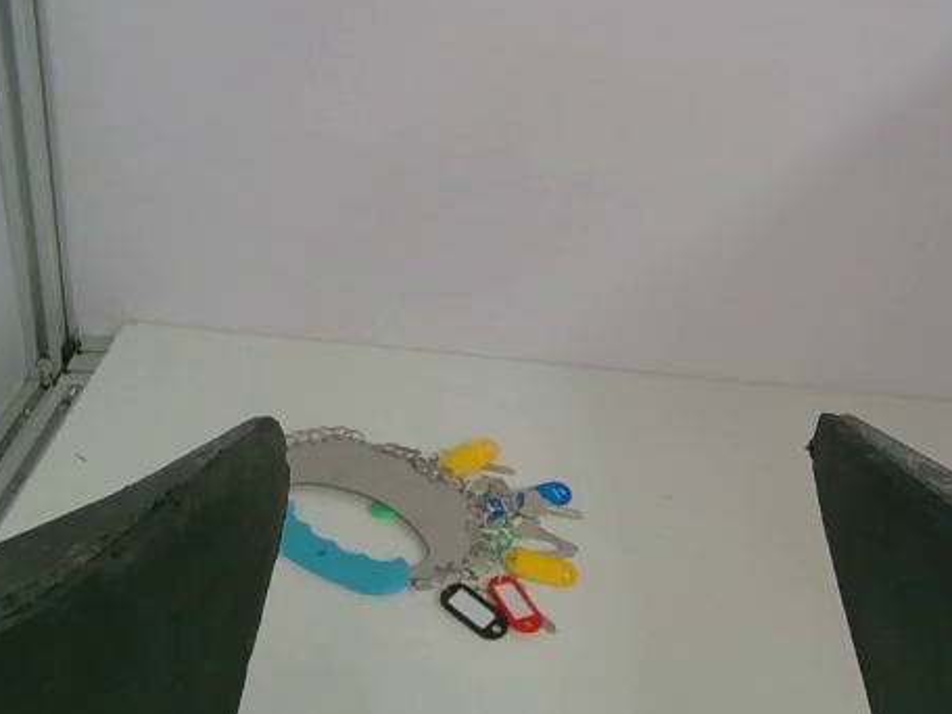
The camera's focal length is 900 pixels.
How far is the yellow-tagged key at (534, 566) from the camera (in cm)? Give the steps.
Real size: about 4.8 cm
Endpoints: (506, 559), (576, 577)
Size in pixels = sqrt((576 - 506)^2 + (577 - 559)^2) = 72 px
Depth = focal length * real size / size in pixels = 900 * 4.8 / 72 = 60.0 cm
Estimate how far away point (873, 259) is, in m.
0.798
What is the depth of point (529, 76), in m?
0.678
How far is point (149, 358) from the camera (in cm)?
70.5
